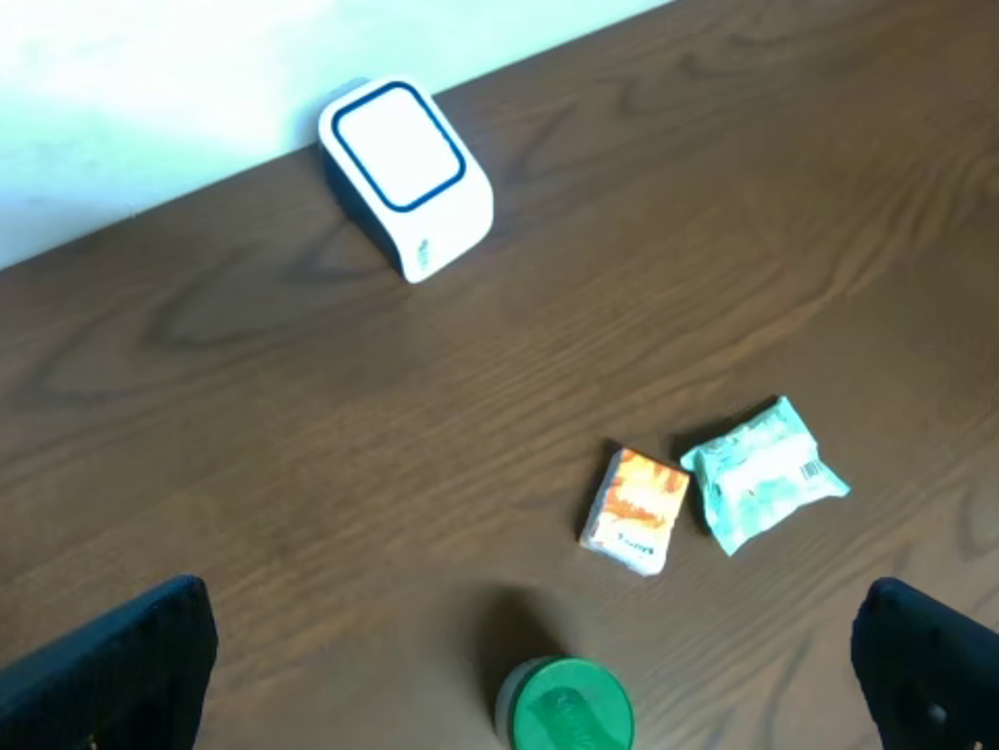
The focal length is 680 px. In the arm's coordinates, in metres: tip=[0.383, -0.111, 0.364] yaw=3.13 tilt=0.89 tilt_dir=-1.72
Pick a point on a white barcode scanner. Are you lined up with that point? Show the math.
White barcode scanner: at (406, 178)
Where the gripper would land if lowered straight down: (431, 662)
Error right in the image ≈ -0.040 m
Error up in the image ≈ 0.316 m
Image right, in the arm's axes = (cos(yaw), sin(yaw)) = (cos(3.13), sin(3.13)) = (-1.000, 0.012)
Image up, in the arm's axes = (-sin(yaw), cos(yaw)) = (-0.012, -1.000)
Move = error right × image right + error up × image up = -0.040 × (-1.000, 0.012) + 0.316 × (-0.012, -1.000) = (0.036, -0.316) m
Target = tip + move = (0.383, -0.111) + (0.036, -0.316) = (0.419, -0.427) m
Distance to move = √(0.036² + (-0.316)²) = 0.318 m
Lined up (within 0.02 m)? 0.318 ≥ 0.02, so no
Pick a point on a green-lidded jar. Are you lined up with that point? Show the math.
Green-lidded jar: at (562, 705)
Where the gripper would land if lowered straight down: (431, 662)
Error right in the image ≈ 0.068 m
Error up in the image ≈ -0.021 m
Image right, in the arm's axes = (cos(yaw), sin(yaw)) = (cos(3.13), sin(3.13)) = (-1.000, 0.012)
Image up, in the arm's axes = (-sin(yaw), cos(yaw)) = (-0.012, -1.000)
Move = error right × image right + error up × image up = 0.068 × (-1.000, 0.012) + (-0.021) × (-0.012, -1.000) = (-0.068, 0.022) m
Target = tip + move = (0.383, -0.111) + (-0.068, 0.022) = (0.315, -0.089) m
Distance to move = √((-0.068)² + 0.022²) = 0.071 m
Lined up (within 0.02 m)? 0.071 ≥ 0.02, so no
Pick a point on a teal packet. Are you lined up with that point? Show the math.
Teal packet: at (762, 476)
Where the gripper would land if lowered straight down: (431, 662)
Error right in the image ≈ 0.230 m
Error up in the image ≈ 0.127 m
Image right, in the arm's axes = (cos(yaw), sin(yaw)) = (cos(3.13), sin(3.13)) = (-1.000, 0.012)
Image up, in the arm's axes = (-sin(yaw), cos(yaw)) = (-0.012, -1.000)
Move = error right × image right + error up × image up = 0.230 × (-1.000, 0.012) + 0.127 × (-0.012, -1.000) = (-0.232, -0.124) m
Target = tip + move = (0.383, -0.111) + (-0.232, -0.124) = (0.151, -0.235) m
Distance to move = √((-0.232)² + (-0.124)²) = 0.263 m
Lined up (within 0.02 m)? 0.263 ≥ 0.02, so no
